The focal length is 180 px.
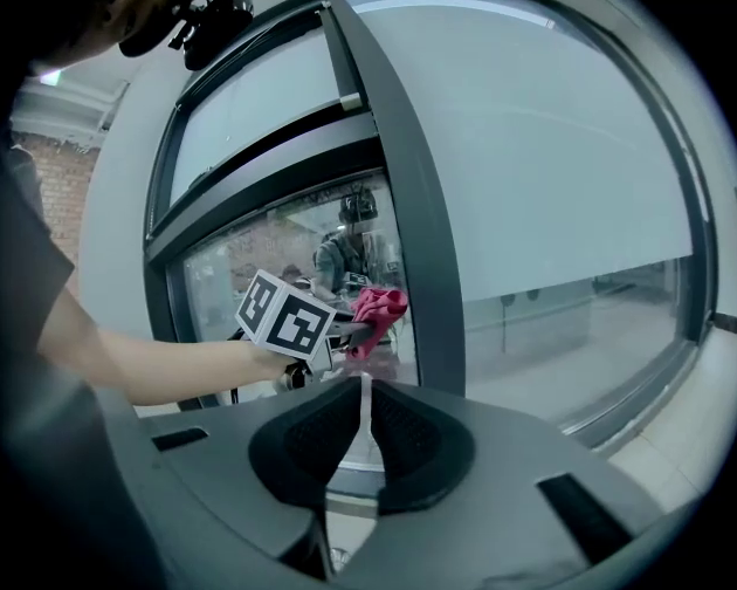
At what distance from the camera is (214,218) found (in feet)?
1.043

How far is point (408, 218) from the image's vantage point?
198mm

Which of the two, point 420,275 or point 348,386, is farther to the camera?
point 420,275

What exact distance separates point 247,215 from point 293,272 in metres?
0.185

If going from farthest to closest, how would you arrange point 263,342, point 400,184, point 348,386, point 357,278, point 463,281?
point 357,278 → point 463,281 → point 400,184 → point 263,342 → point 348,386

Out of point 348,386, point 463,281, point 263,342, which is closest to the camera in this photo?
point 348,386

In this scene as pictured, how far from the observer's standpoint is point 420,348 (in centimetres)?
21.5

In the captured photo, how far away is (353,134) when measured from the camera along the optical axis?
214 mm

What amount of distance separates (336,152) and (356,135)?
0.042m

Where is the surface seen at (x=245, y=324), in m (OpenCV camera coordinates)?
(-0.126, 0.031, 0.156)

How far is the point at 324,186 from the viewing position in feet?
1.054

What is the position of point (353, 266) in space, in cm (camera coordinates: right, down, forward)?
(-3.1, -6.1, 37.1)

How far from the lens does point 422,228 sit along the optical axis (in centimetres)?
19.7

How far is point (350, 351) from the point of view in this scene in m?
0.273

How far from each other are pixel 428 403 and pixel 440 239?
179 millimetres

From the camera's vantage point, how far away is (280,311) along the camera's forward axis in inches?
5.85

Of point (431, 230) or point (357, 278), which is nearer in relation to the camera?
point (431, 230)

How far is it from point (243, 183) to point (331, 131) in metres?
0.191

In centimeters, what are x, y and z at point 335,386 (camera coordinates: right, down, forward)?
(-1.8, 5.1, 9.0)

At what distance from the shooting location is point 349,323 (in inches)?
9.79

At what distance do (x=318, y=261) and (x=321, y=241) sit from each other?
0.045 meters

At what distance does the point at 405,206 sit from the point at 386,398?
0.200 m
